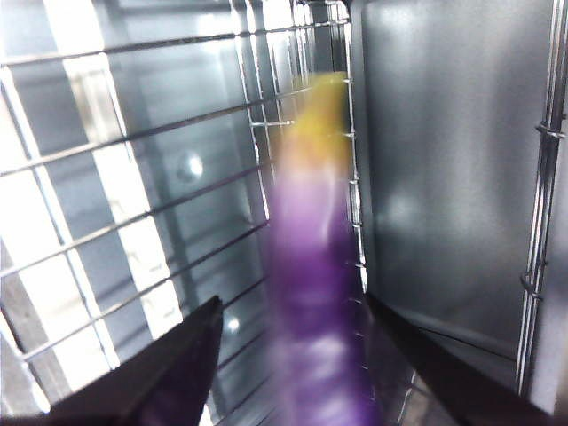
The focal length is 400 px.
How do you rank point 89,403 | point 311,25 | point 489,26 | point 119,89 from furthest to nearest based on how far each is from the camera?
point 311,25, point 489,26, point 119,89, point 89,403

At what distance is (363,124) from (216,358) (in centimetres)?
19.5

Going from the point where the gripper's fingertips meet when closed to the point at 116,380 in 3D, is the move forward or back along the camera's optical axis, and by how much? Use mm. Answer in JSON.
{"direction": "back", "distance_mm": 46}

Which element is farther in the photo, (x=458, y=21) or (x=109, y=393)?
(x=458, y=21)

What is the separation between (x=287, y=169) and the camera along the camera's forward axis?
0.175m

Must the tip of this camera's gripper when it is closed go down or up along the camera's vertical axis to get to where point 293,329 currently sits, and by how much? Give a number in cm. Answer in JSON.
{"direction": "down", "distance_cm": 2.4}

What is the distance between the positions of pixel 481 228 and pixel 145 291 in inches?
7.82

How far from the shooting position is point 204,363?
0.102 meters

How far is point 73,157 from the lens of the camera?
0.163m

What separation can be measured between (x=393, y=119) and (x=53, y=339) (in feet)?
0.715

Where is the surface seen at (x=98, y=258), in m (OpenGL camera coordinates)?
(-0.085, -0.021, -0.179)

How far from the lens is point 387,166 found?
0.268 m

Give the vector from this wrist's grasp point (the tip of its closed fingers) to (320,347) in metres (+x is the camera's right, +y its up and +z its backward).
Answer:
(0.012, -0.031, -0.057)

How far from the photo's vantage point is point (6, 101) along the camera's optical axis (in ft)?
0.463

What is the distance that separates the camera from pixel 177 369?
0.085m

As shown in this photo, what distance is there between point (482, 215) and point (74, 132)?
0.224 m

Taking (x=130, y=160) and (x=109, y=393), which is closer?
(x=109, y=393)

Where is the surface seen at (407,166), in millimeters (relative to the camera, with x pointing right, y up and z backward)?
(76, 30, -261)

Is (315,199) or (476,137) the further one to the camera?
(476,137)

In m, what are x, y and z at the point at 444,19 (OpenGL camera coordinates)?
(0.085, 0.107, -0.223)

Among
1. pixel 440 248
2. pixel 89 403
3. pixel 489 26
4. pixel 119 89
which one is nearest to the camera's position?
pixel 89 403

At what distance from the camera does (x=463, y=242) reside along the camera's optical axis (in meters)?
0.259

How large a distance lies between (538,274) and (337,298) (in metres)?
0.100

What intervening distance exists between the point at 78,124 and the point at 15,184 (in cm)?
3.3

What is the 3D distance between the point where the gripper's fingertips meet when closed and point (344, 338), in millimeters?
67

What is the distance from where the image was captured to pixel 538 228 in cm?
18.8

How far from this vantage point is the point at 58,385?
17.4 cm
